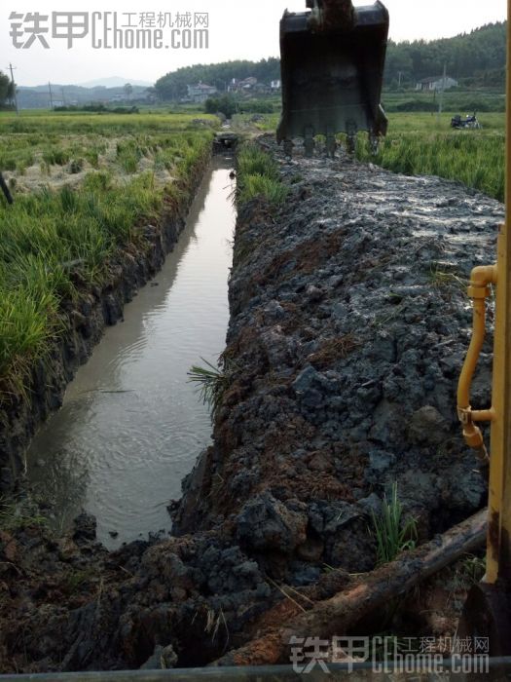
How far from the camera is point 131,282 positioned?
28.4ft

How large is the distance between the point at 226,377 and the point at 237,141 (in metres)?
28.2

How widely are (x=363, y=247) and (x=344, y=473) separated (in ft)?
9.05

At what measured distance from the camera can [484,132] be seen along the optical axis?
24.8m

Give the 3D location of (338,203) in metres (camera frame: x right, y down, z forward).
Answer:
(0.97, -1.62, 7.57)

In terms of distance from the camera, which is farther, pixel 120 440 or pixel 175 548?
pixel 120 440

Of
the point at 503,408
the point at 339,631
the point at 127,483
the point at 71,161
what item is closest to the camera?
the point at 503,408

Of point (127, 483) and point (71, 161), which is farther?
point (71, 161)

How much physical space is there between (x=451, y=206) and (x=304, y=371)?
4.74m

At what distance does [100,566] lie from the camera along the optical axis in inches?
127

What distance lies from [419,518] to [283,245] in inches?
169

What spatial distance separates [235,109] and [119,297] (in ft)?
196

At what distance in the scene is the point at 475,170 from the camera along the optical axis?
10.4 m

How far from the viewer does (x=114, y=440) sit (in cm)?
512

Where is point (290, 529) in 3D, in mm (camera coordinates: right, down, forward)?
(133, 717, 2457)

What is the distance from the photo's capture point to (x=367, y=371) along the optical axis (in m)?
3.34

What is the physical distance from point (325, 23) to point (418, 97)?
5845 centimetres

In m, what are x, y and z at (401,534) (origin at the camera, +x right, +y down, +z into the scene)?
(0.56, 0.74, 2.48)

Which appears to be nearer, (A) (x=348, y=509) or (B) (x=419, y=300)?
(A) (x=348, y=509)

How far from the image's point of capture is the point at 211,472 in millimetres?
3836

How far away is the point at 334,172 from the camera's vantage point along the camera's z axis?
11.6m

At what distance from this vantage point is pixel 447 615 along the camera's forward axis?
2.16 metres

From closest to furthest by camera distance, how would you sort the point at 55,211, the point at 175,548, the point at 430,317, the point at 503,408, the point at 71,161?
1. the point at 503,408
2. the point at 175,548
3. the point at 430,317
4. the point at 55,211
5. the point at 71,161
